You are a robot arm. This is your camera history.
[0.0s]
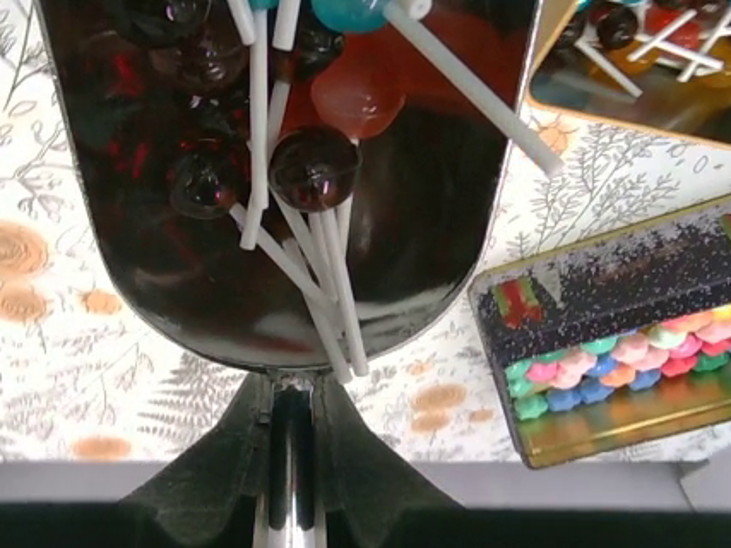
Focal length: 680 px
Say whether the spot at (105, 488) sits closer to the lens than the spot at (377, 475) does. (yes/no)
no
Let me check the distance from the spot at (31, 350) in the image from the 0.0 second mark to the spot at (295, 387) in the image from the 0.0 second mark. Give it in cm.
27.8
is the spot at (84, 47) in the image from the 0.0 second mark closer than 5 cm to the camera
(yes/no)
no
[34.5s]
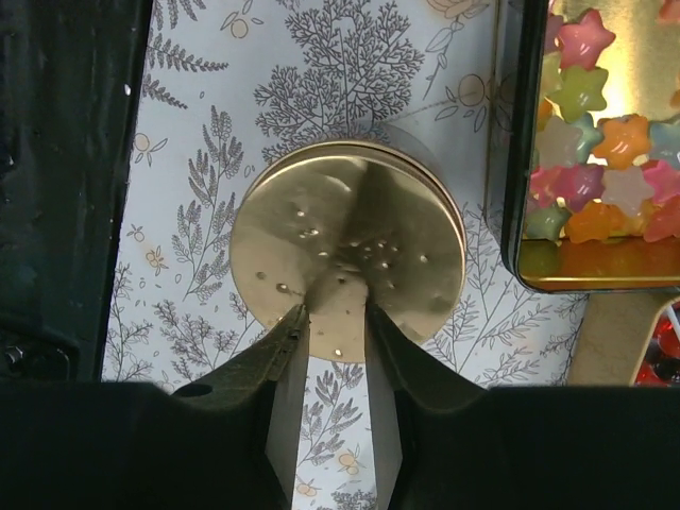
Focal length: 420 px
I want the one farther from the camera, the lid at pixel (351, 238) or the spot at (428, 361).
lid at pixel (351, 238)
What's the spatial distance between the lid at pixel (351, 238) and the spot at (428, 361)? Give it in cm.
5.8
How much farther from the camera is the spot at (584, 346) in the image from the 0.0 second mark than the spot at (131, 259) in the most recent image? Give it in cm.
18.4
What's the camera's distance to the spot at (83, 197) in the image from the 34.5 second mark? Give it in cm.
22.3
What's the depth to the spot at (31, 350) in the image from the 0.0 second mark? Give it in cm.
34.3
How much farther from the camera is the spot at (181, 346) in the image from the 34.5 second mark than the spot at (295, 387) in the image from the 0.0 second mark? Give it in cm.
13.7
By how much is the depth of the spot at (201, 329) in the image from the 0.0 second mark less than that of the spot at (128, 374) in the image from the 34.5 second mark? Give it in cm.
16.1
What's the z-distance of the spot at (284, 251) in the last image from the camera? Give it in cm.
14.1
